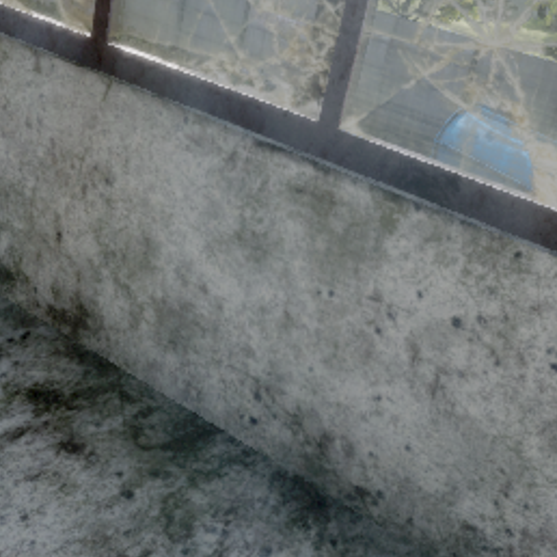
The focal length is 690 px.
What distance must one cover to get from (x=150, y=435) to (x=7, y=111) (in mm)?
995

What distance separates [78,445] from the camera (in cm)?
183

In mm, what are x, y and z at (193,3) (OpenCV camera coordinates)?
(-3236, -10487, 25100)

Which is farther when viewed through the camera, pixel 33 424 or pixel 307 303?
pixel 33 424

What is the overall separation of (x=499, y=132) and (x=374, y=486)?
1403cm

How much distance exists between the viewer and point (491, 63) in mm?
19925

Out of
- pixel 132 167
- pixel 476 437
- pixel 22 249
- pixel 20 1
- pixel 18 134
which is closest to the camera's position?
pixel 476 437

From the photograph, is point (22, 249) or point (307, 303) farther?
point (22, 249)

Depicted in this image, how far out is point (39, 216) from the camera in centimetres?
209

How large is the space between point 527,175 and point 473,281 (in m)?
13.1

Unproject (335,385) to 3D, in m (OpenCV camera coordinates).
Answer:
(0.14, 0.24, 1.71)

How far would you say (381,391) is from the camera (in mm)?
1651

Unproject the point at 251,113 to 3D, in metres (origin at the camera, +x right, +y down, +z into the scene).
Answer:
(-0.06, -0.40, 1.62)

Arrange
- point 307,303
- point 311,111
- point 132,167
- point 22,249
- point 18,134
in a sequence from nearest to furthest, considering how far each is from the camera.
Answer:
point 307,303
point 132,167
point 18,134
point 22,249
point 311,111

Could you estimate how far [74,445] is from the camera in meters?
1.83

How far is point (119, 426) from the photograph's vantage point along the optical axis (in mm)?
1909

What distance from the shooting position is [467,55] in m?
20.2

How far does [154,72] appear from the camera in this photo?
173 cm

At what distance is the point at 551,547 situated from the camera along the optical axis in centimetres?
155

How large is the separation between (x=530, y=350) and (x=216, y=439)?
0.88 m

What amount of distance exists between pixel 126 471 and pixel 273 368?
0.41 meters

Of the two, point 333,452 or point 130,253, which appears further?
point 130,253

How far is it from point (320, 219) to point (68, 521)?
833 mm
